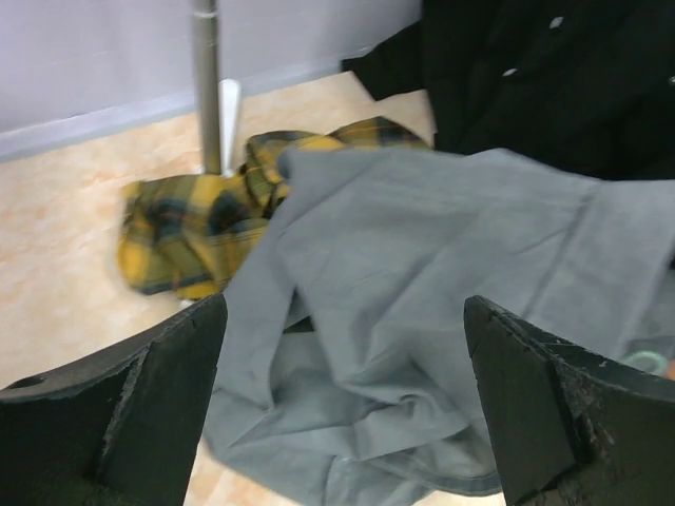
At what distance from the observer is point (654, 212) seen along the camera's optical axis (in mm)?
204

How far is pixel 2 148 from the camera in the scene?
0.532 m

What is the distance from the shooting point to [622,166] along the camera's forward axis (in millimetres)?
440

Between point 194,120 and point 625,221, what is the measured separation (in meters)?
0.563

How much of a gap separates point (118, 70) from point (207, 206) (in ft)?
0.825

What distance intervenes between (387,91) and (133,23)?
378 mm

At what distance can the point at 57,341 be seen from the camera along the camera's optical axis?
0.443m

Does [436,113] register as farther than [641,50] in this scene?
Yes

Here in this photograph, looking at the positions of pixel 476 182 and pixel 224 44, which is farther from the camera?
pixel 224 44

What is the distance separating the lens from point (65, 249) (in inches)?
19.21

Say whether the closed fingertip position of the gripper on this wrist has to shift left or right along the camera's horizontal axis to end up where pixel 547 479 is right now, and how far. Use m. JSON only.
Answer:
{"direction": "right", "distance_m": 0.043}

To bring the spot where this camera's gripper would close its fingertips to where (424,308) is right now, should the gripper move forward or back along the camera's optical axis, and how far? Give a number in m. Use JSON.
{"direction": "forward", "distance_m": 0.119}

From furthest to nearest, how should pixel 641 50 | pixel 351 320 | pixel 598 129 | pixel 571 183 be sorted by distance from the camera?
pixel 598 129 → pixel 641 50 → pixel 351 320 → pixel 571 183

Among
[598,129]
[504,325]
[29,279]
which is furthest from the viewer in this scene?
[29,279]

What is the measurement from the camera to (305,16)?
608mm

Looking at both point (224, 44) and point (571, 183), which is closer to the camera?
point (571, 183)

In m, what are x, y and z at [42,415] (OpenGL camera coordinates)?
(-0.045, -0.024, -0.060)

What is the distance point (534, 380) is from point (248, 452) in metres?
0.358

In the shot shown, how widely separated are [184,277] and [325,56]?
1.493ft

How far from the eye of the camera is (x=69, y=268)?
0.479 meters

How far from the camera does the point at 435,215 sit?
253mm

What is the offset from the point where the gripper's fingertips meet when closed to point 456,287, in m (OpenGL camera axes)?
(0.070, -0.002, -0.108)

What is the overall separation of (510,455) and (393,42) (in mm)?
729

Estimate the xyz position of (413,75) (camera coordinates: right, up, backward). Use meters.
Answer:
(0.119, 0.300, -0.689)

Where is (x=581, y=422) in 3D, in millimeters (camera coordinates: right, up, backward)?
(44, -31, -75)

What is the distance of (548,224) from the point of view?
22.7 centimetres

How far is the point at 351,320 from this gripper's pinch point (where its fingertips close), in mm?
145
